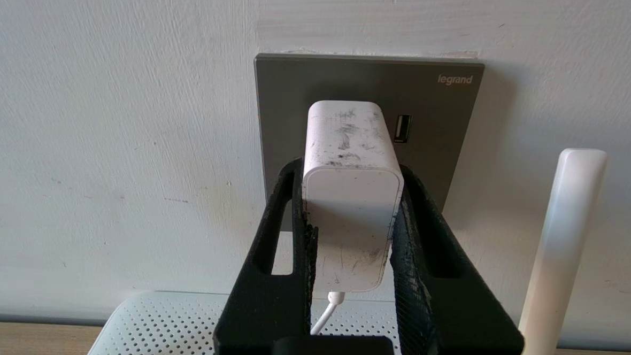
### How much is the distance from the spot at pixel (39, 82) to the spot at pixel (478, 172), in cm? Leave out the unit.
20.8

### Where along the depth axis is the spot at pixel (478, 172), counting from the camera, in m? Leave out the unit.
0.166

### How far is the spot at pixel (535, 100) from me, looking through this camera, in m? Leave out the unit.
0.147

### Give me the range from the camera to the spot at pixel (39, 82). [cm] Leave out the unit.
15.7

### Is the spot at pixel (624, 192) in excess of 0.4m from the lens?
no

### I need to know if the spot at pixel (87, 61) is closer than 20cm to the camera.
yes

